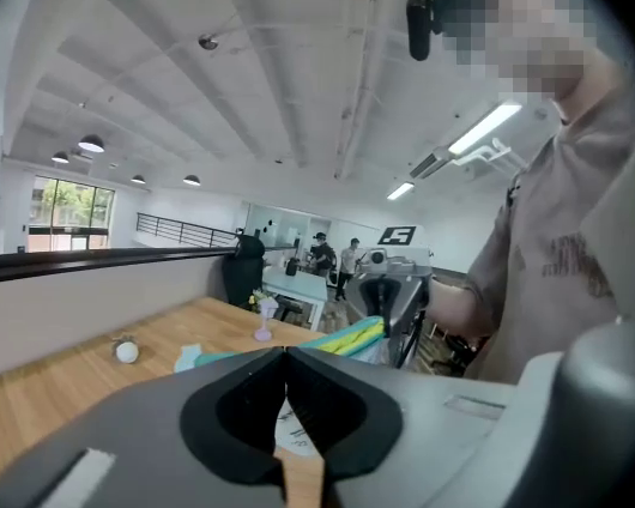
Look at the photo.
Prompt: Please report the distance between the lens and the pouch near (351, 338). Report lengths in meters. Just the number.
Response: 0.14

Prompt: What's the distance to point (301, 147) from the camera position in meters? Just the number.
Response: 4.62

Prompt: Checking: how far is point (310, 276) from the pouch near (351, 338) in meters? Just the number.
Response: 2.46

